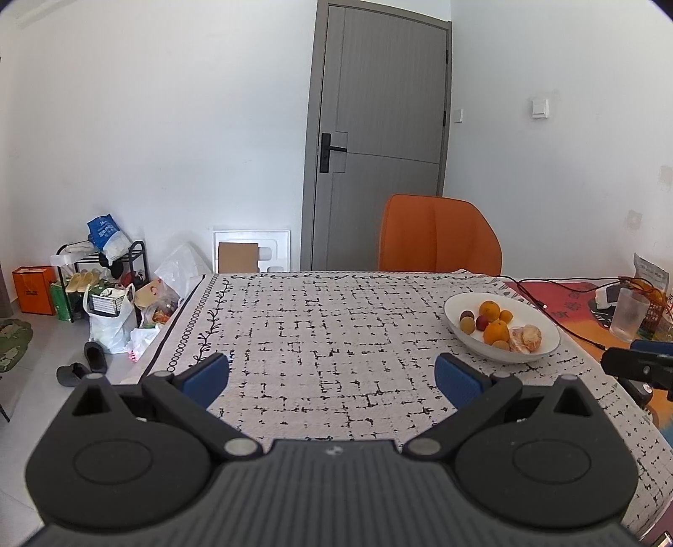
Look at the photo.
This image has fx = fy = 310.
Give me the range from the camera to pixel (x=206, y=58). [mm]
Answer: 1365
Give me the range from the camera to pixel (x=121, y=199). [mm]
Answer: 1581
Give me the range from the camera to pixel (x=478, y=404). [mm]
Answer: 74
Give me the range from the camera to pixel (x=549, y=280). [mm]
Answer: 756
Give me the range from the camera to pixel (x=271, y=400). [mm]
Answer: 317
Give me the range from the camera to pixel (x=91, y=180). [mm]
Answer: 1479
